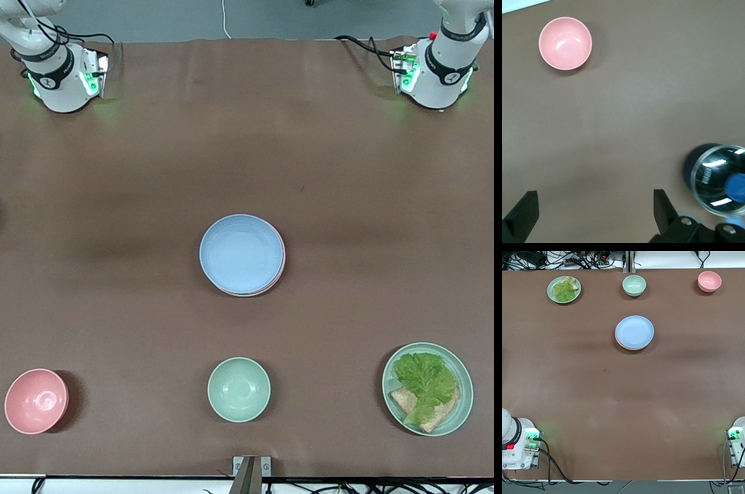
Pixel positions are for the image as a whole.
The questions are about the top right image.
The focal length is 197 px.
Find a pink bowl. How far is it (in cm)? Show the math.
Location: (565, 42)
Edge pixels: (565, 16), (565, 70)
Size in the image = 70 - 16 = 54 px
Real size ≈ 14.1 cm
Distance from the camera = focal length × real size / size in the image = 197 × 14.1 / 54 = 51.4 cm
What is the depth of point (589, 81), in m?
0.55
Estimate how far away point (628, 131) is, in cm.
54.8
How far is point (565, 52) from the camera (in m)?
0.55
